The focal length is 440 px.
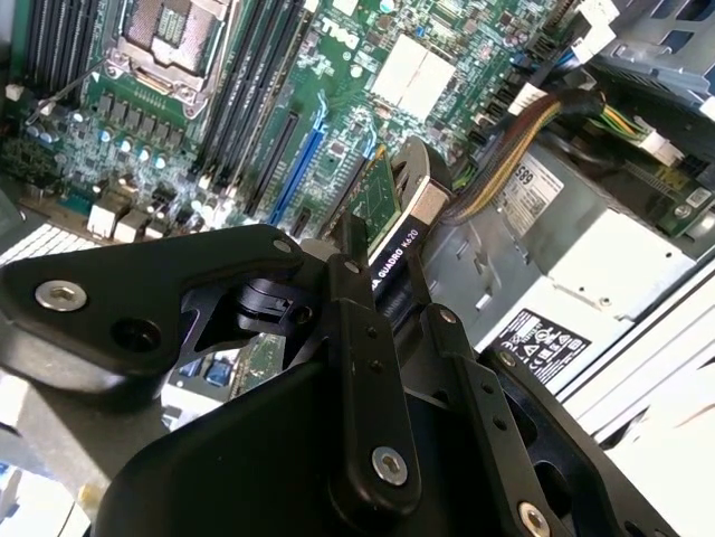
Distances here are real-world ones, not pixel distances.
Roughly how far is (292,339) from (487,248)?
201mm

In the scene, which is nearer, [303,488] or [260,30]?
[303,488]

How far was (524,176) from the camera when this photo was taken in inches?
11.20

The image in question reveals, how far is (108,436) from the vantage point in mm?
61

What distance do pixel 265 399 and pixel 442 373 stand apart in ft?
0.144

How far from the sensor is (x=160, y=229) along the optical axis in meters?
0.357

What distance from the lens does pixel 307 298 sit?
110 millimetres

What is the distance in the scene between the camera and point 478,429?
79mm

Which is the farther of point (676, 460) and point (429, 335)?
point (676, 460)

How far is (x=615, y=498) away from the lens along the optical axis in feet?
0.264

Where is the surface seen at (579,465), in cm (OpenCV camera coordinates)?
(4.5, 4.0, 8.9)

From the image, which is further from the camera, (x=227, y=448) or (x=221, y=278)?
(x=221, y=278)

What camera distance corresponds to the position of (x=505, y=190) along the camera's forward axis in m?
0.299

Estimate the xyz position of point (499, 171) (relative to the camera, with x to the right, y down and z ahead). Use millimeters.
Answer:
(86, -57, 264)

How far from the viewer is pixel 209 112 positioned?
12.46 inches

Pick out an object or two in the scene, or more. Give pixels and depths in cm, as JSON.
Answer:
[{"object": "gpu", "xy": [402, 224], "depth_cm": 12.8}, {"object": "board", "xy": [336, 112], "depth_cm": 32.1}]

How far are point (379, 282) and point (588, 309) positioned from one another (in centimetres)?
15.6

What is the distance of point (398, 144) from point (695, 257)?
200 millimetres
